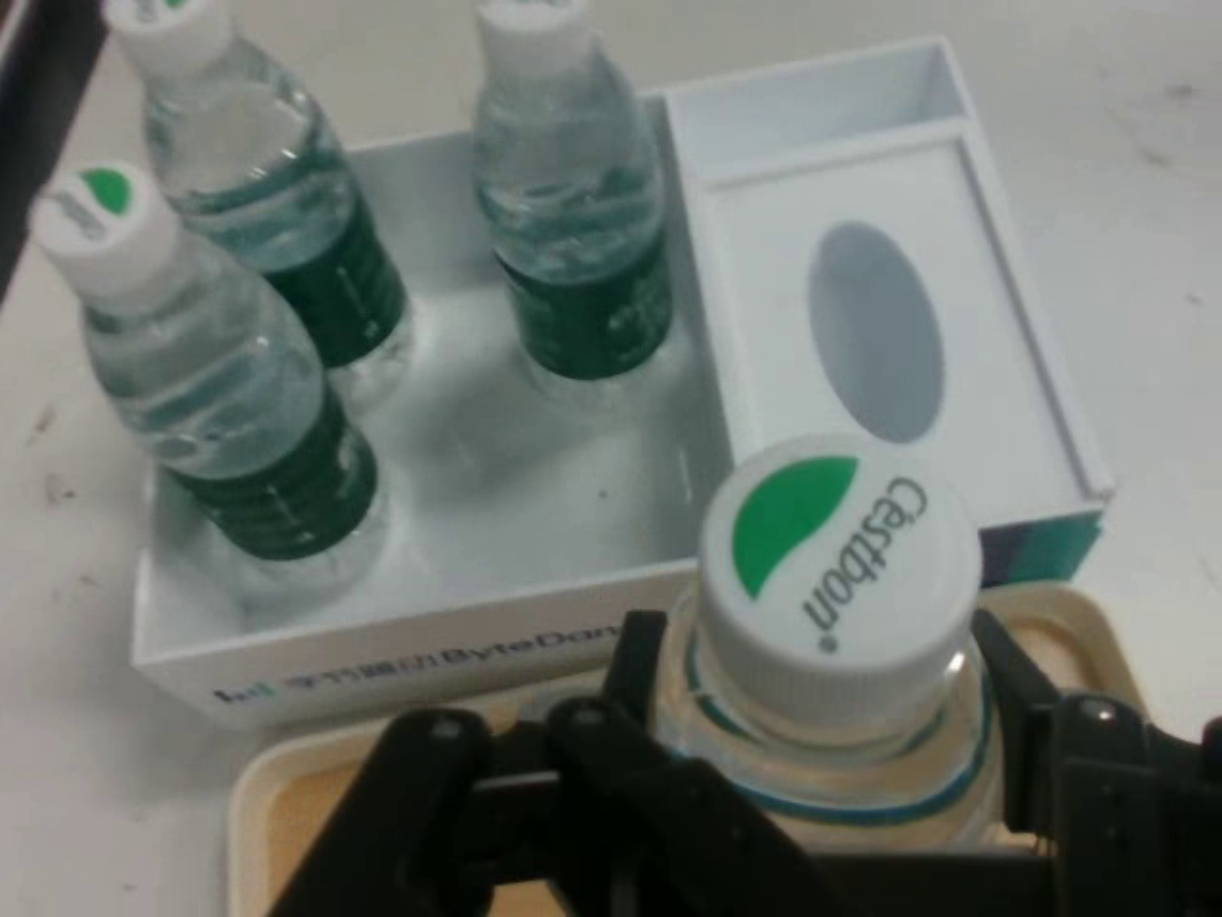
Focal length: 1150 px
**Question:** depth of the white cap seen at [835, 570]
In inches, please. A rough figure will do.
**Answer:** 5 inches.

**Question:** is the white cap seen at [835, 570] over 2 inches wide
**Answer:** No.

